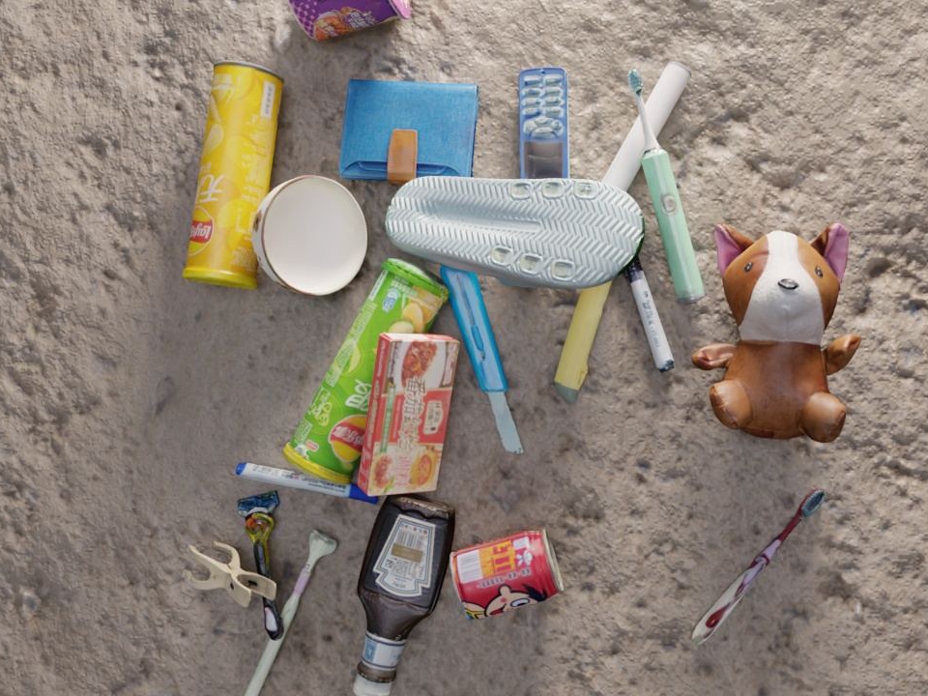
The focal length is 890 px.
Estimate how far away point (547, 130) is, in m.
0.855
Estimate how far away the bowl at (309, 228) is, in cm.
85.9
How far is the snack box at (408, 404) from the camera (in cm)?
82.9
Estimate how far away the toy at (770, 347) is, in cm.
79.5
